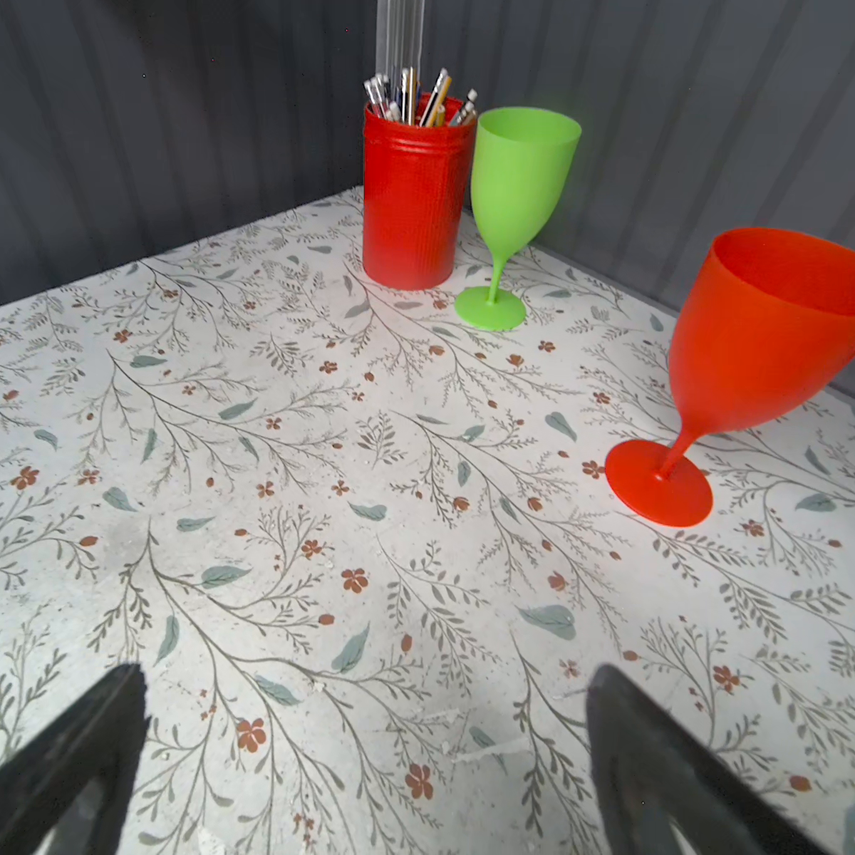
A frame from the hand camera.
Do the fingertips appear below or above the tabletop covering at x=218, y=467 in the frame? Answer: below
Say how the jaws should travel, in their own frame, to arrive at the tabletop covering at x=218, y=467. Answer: 4.3 in left; 4.3 in down; 9.8 in forward
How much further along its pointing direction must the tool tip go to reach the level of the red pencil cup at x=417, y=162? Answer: 16.9 in
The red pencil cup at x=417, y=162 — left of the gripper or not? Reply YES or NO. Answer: NO
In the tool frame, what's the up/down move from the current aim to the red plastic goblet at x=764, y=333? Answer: 0.6 in up
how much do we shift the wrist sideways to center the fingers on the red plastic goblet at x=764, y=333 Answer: 7.7 in right
